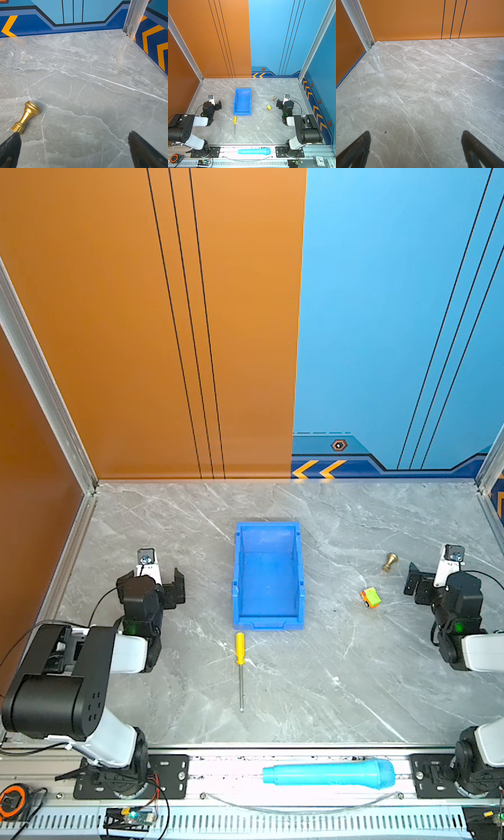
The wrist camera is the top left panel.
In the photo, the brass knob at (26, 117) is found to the left of the gripper.
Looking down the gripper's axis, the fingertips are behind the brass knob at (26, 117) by 6.7 cm.
